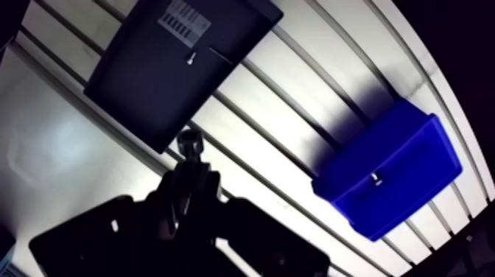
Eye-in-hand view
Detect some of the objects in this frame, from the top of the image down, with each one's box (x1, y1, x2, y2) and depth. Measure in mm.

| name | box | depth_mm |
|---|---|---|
| black plastic bin | [85, 0, 283, 152] | 296 |
| blue plastic bin | [313, 100, 462, 241] | 343 |

